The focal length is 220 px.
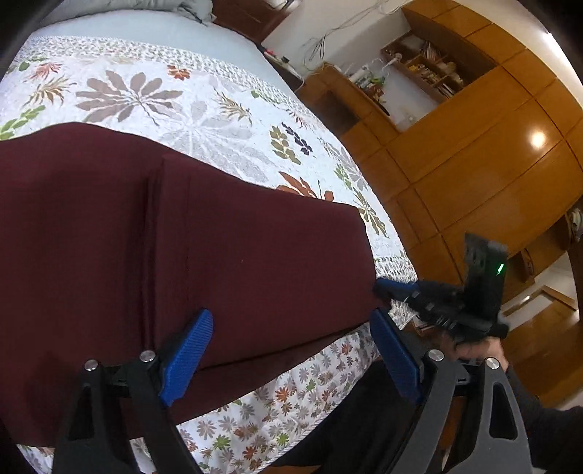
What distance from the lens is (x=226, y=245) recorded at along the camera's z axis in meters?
0.16

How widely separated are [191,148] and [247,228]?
0.12 m

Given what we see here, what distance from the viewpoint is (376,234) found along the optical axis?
440mm

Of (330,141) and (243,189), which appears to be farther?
(330,141)

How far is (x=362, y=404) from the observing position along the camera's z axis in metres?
0.21

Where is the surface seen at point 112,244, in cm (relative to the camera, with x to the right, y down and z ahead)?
(-10.7, -0.3, 10.3)

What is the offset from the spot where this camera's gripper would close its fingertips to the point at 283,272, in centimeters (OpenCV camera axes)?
(-0.6, -1.4, 5.9)

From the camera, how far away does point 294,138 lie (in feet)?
1.36

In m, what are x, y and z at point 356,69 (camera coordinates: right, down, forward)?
(0.674, -1.853, 1.692)

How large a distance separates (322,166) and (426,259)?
3.934 ft

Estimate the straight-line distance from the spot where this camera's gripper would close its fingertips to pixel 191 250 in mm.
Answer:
74

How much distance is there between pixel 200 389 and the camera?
10.8 cm

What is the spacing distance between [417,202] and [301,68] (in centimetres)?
166.6

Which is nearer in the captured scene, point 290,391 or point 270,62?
point 290,391

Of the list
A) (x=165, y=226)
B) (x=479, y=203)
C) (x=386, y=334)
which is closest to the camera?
(x=386, y=334)

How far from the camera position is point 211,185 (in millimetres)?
162

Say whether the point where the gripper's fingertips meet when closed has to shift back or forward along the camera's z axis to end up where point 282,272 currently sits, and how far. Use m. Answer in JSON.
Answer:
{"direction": "forward", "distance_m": 0.057}

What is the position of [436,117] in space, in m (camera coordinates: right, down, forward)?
(1.027, -0.926, 1.131)

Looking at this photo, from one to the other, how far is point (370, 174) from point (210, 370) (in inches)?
65.13

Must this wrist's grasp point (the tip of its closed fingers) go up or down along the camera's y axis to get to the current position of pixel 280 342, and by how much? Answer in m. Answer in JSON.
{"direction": "down", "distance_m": 0.039}

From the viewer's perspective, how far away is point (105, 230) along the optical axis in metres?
0.10

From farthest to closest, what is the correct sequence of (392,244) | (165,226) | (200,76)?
1. (392,244)
2. (200,76)
3. (165,226)

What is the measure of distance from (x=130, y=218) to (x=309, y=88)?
2340 millimetres

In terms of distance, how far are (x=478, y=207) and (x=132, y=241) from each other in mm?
1586

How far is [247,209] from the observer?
0.18 metres

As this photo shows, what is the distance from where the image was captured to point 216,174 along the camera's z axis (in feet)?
0.56

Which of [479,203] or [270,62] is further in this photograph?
[270,62]
